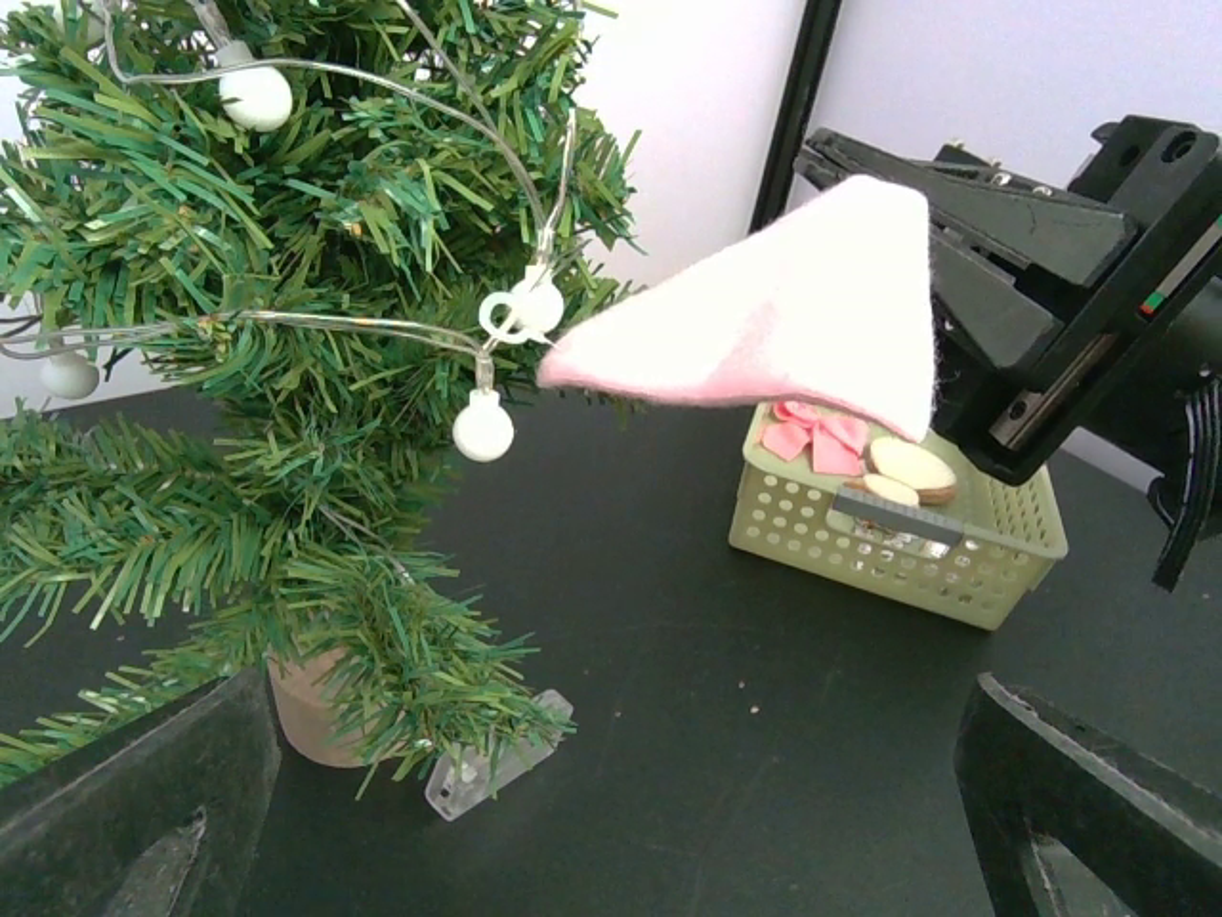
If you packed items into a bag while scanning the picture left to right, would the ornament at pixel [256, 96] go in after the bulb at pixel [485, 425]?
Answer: no
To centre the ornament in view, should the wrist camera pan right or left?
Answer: left
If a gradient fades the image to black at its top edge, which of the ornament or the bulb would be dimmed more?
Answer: the ornament
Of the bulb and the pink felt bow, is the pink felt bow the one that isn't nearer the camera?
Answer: yes
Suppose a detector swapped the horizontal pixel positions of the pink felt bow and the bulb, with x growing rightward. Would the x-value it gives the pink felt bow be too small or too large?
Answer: too small
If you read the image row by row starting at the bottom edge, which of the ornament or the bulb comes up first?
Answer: the bulb
